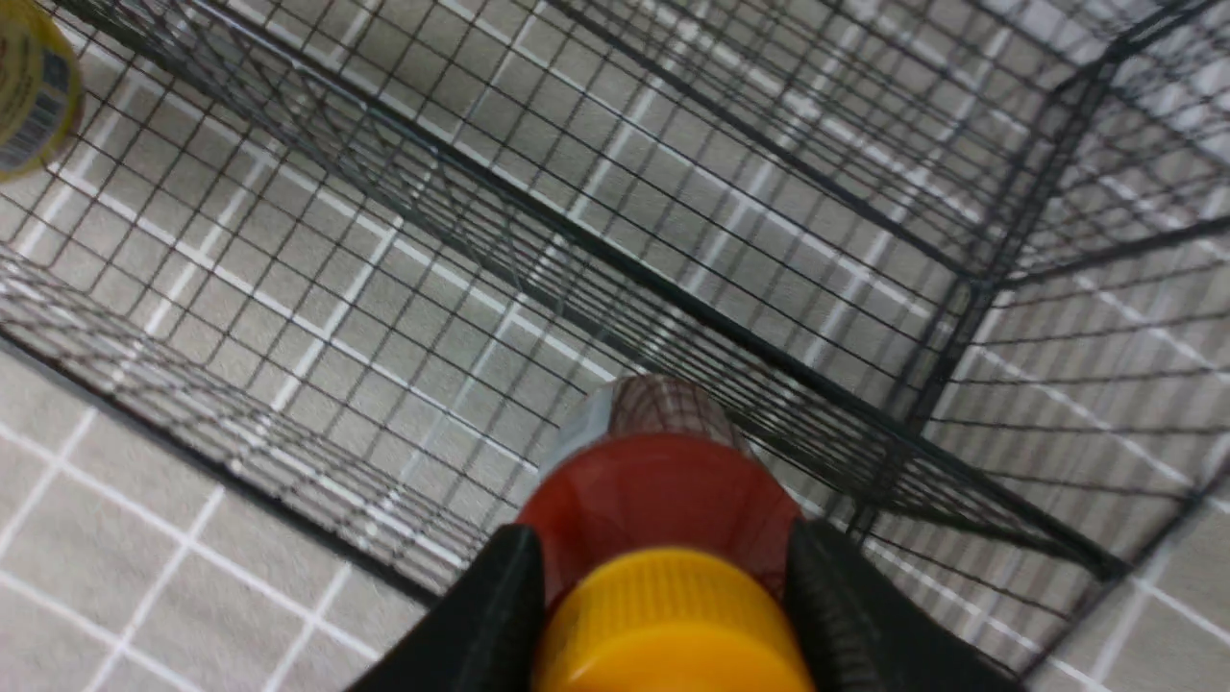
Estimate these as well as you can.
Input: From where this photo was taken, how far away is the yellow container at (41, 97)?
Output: 22.3cm.
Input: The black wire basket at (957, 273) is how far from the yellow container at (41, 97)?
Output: 28.3cm.
